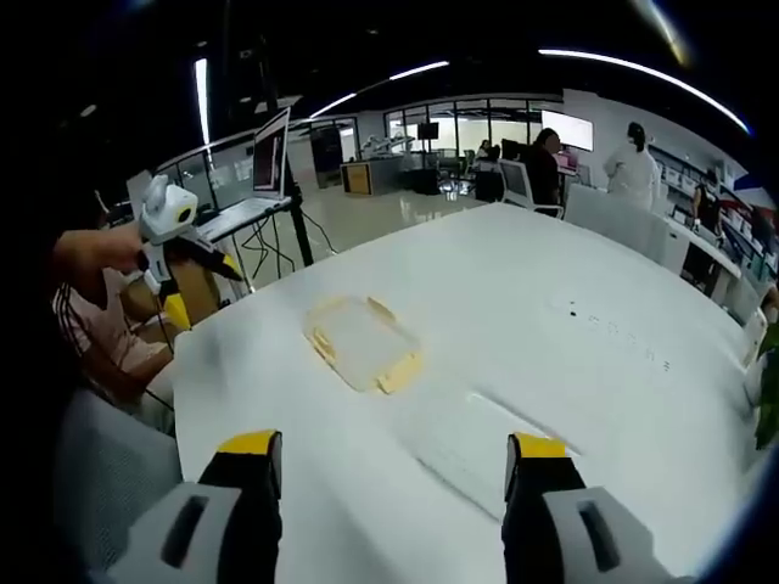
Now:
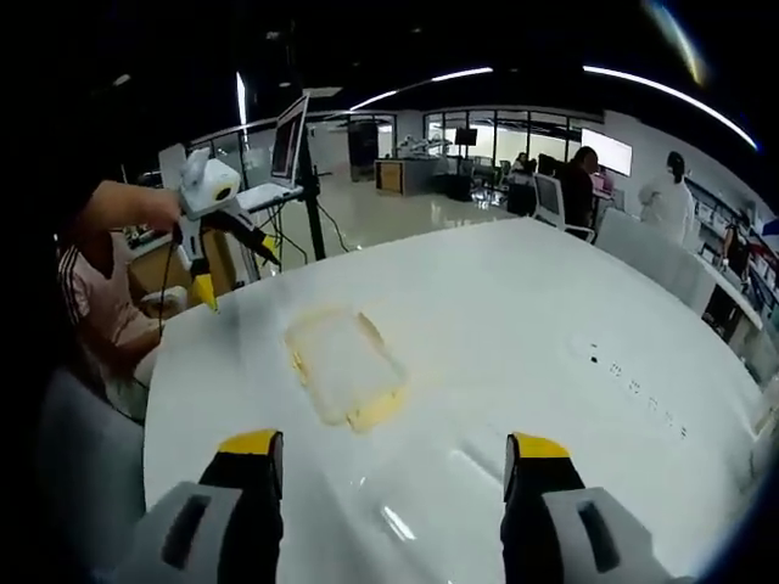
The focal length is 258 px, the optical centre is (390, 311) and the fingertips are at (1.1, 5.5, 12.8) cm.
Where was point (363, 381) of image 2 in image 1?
[384, 352]
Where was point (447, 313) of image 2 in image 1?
[442, 290]
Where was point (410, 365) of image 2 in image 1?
[422, 334]
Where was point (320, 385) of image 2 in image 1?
[347, 360]
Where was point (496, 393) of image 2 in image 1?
[496, 348]
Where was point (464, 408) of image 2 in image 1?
[472, 362]
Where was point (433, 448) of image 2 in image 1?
[454, 395]
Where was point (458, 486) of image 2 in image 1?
[481, 421]
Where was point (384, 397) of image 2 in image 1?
[405, 359]
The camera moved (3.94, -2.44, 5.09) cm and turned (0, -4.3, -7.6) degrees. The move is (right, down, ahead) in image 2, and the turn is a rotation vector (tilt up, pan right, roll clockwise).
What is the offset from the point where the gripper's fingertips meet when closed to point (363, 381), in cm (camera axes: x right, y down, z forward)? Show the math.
In image 1: (384, 352)
Lens distortion: small
Corrected for the turn = (384, 352) rotated by (0, 4.3, 7.6) degrees = (398, 352)
Shift in x = 398 − 363 = 35 px
Pixels from centre = 398 − 390 = 8 px
Depth = (focal length × move right − pixels from centre × move ahead) ÷ shift = (258 × 3.94 − 8 × 5.09) ÷ 35 = (1016.52 − 40.72) ÷ 35 = 975.8 ÷ 35 = 27.9 cm
Right of the camera ≈ -3.1 cm
Down from the camera ≈ 7.9 cm
Offset = (right, down, depth) − fingertips = (-3.1, 7.9, 27.9) − (1.1, 5.5, 12.8) = (-4.2, 2.4, 15.1) cm
If I closed now, would that point be between the fingertips? no
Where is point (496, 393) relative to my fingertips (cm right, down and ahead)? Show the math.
In image 1: (496, 348)
Lens distortion: too large to triangulate
Estimated depth ≈ 25.6 cm
Right of the camera ≈ 11.6 cm
Down from the camera ≈ 9.0 cm
Offset = (right, down, depth) − fingertips = (11.6, 9.0, 25.6) − (1.1, 5.5, 12.8) = (10.5, 3.5, 12.8) cm
If I closed now, would that point be between the fingertips? no
